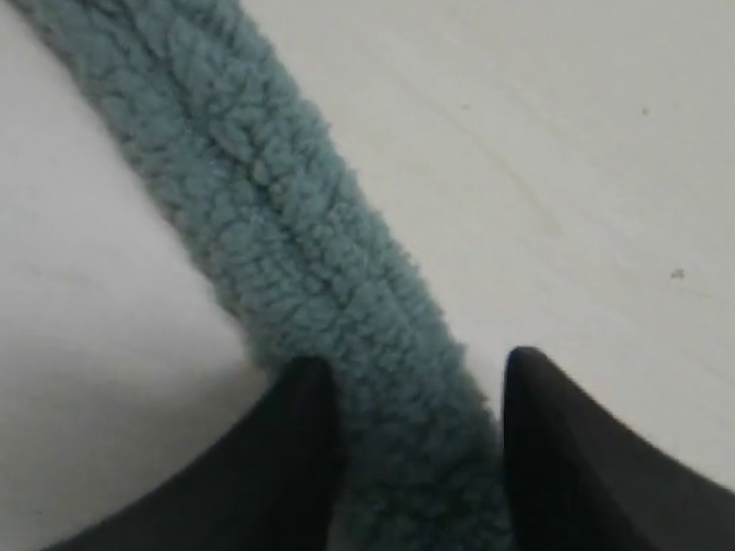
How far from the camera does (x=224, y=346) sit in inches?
5.28

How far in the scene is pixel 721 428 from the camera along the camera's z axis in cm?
17.7

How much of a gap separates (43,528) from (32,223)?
0.05m

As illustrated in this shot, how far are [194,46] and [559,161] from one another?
0.09m

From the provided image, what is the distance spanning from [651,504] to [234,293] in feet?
0.27

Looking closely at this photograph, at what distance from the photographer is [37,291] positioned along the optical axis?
0.12 m

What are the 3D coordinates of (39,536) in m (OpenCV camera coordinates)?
(-0.055, 0.044, 0.120)

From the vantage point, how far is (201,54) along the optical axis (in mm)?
124

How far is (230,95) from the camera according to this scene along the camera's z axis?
12.5 cm

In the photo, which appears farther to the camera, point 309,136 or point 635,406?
point 635,406

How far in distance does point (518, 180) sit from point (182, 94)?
0.266 feet

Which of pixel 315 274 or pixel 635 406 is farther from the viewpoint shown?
pixel 635 406

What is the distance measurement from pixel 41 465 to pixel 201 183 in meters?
0.06

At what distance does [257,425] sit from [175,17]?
3.07 inches

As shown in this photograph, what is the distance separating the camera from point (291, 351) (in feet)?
0.42

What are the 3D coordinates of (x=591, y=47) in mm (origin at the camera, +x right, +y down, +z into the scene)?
(60, -61, 177)

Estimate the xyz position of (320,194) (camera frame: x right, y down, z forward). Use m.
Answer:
(-0.009, -0.015, 0.129)

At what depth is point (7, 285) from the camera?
12.3 centimetres

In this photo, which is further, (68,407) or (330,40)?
(330,40)

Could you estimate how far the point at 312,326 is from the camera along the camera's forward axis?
0.414ft

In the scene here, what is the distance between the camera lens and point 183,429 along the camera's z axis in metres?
0.13
